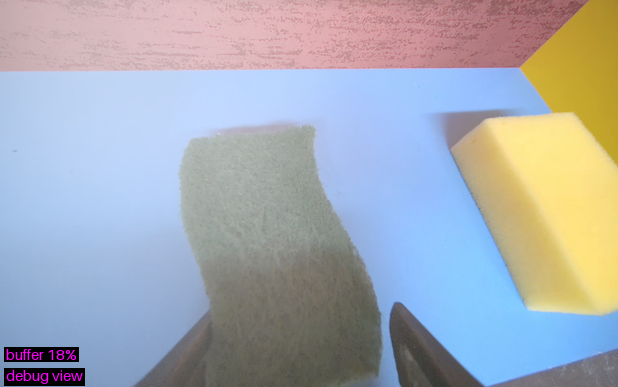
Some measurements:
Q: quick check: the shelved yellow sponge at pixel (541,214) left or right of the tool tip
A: Right.
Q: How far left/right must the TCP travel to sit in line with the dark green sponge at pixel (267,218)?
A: 1.8 centimeters left.
